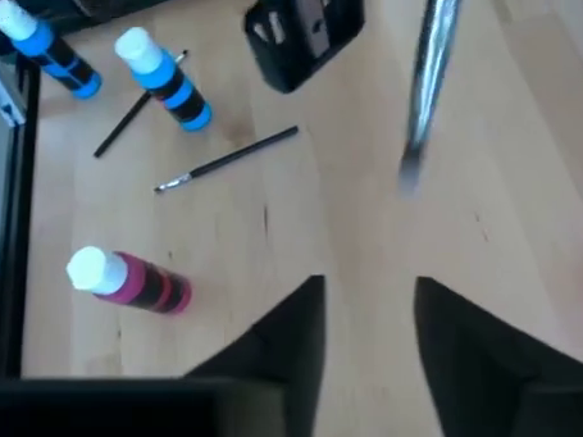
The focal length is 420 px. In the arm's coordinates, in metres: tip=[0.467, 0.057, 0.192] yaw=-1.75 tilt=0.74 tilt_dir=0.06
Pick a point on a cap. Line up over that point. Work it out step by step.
Cap: pixel (96, 267)
Going straight down, the gripper lands at: (411, 348)
Error right in the picture ~ -0.179 m
Error up in the picture ~ 0.041 m
Picture right, in the arm's axes = (cos(yaw), sin(yaw)) = (cos(-1.75), sin(-1.75)) = (-0.178, -0.984)
Picture up, in the arm's axes = (-sin(yaw), cos(yaw)) = (0.984, -0.178)
Move = error right * picture right + error up * picture up = -0.179 * (-0.178, -0.984) + 0.041 * (0.984, -0.178) = (0.072, 0.169) m
Goal = tip + move = (0.467, 0.057) + (0.072, 0.169) = (0.539, 0.226) m
Distance to move = sqrt(0.072**2 + 0.169**2) = 0.184 m
Lined up to begin with (within 0.02 m)? 0.184 >= 0.02, so no
